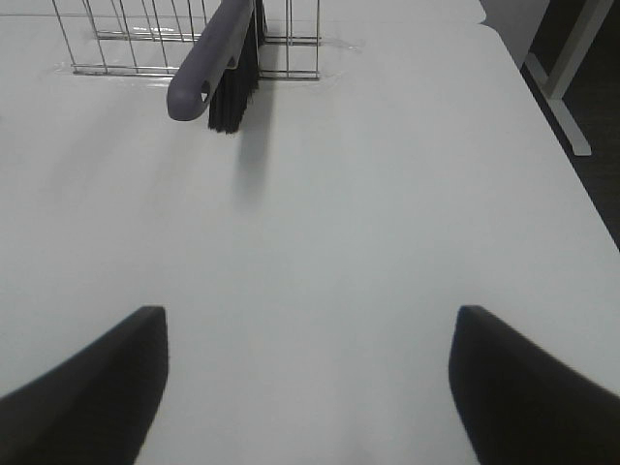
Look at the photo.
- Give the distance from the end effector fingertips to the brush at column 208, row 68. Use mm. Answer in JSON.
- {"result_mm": 314}
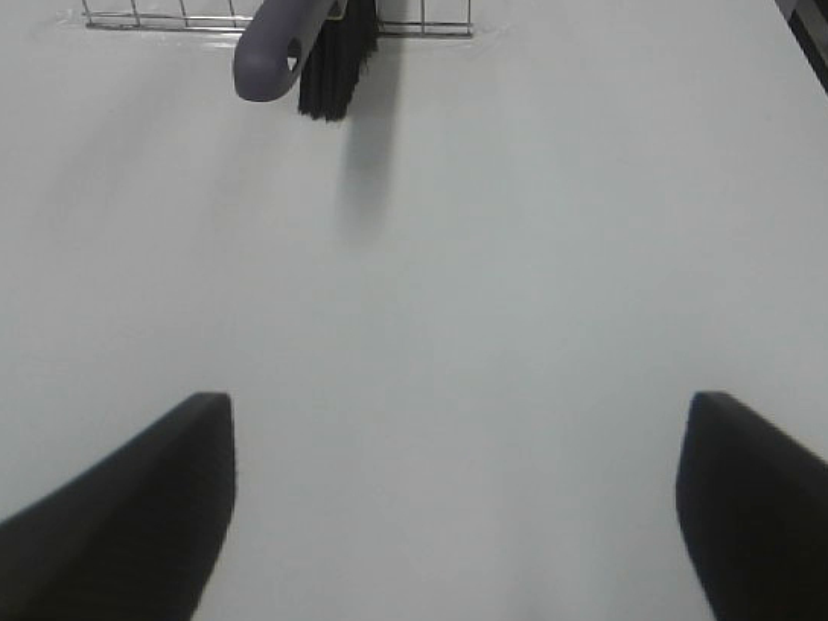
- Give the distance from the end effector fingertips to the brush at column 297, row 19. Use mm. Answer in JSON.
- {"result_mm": 313}
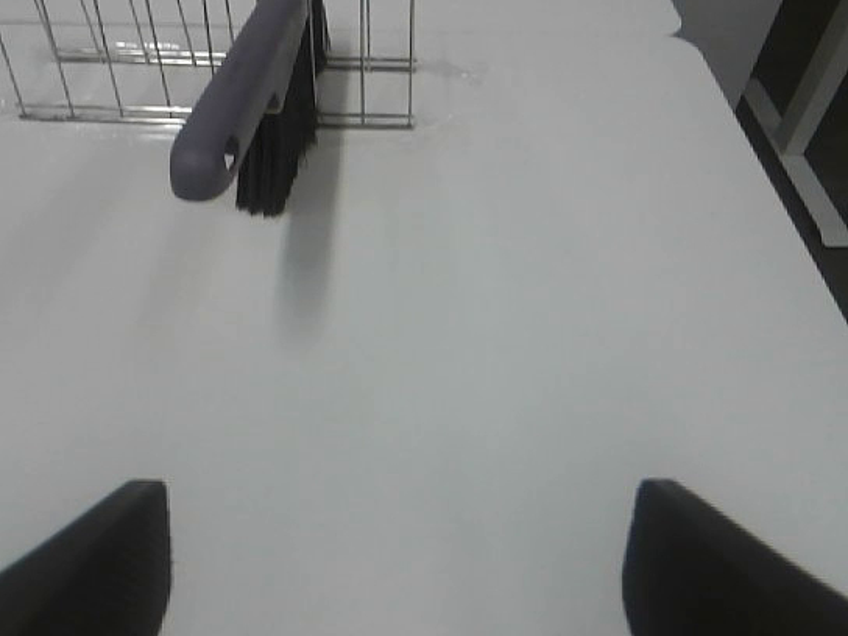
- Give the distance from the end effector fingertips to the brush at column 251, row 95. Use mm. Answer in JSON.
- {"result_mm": 338}
